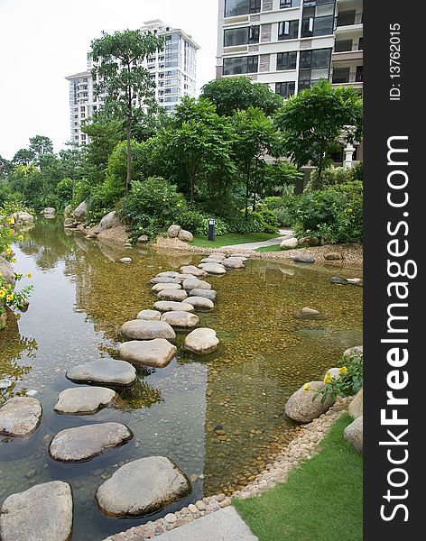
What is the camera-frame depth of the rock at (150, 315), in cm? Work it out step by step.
Edges: (137, 314), (161, 314)
Physical span across the line of sight ≈ 33.9 cm
Apparent span = 161 - 137 = 24 px
Focal length ≈ 410 px
Depth = focal length · physical span / apparent span = 410 · 33.9 / 24 = 579.1 cm
